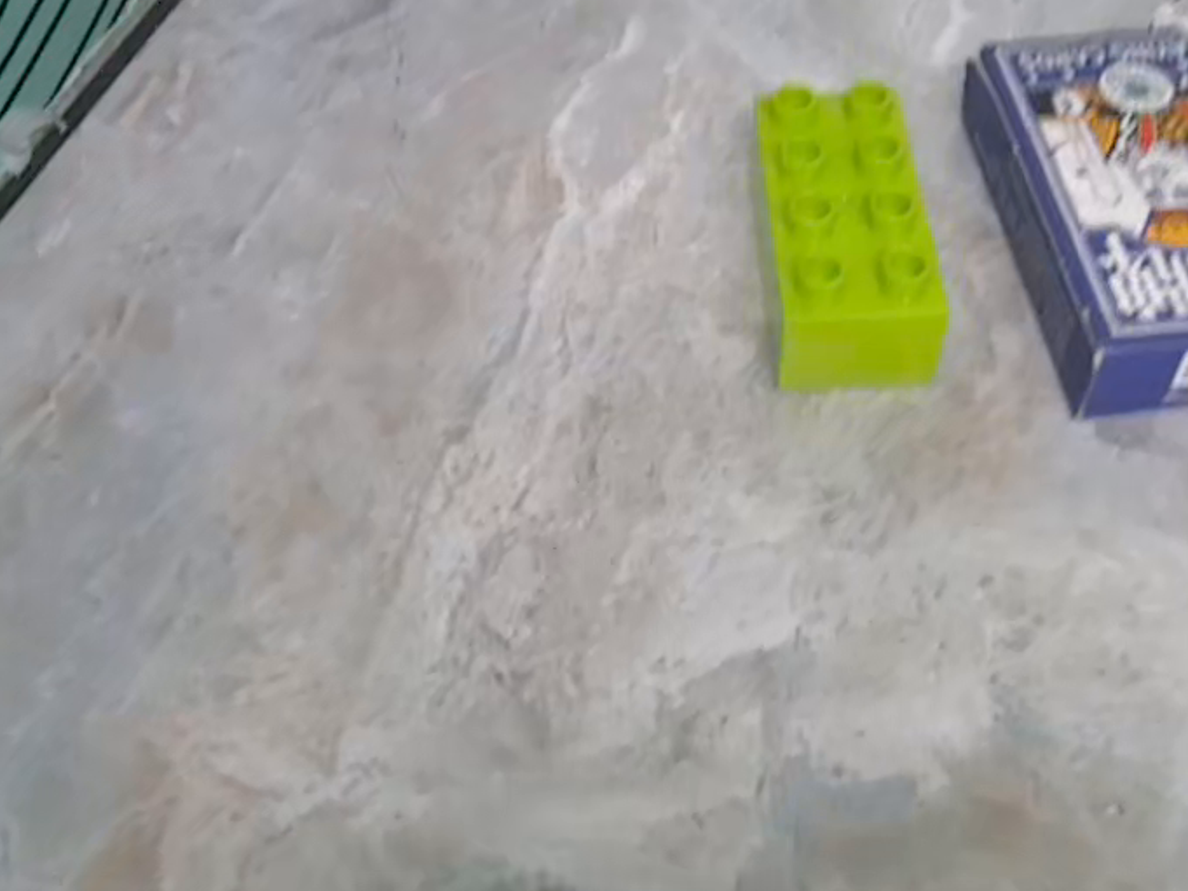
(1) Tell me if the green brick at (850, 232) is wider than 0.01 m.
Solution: Yep.
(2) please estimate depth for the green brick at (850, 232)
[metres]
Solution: 0.241 m.
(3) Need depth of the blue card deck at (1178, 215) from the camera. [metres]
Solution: 0.239 m.
